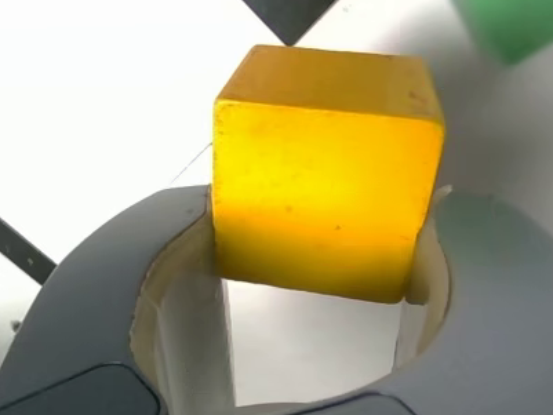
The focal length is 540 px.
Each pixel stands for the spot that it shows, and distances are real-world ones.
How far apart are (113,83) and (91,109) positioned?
0.018 metres

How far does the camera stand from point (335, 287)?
10.7 cm

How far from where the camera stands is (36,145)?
258 millimetres

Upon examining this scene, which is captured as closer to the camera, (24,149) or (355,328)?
(24,149)

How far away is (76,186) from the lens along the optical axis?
0.266 m

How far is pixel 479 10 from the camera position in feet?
0.587

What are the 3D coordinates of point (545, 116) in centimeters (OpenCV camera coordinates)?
(10.8, -3.6, 23.2)

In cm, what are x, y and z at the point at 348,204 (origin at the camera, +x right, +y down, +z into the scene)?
(1.3, 0.0, 9.9)

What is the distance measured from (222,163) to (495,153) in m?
0.175

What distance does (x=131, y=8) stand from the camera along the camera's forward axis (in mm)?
228

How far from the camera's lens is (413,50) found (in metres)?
0.226

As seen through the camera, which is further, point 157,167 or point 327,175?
point 157,167

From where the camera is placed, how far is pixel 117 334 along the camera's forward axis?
7.6 cm

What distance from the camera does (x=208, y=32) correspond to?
9.02 inches

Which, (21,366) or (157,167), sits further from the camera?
(157,167)

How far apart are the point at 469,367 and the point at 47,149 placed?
0.790ft

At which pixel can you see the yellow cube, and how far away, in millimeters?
(324, 174), 97 millimeters

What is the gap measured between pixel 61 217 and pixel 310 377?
16.4 cm
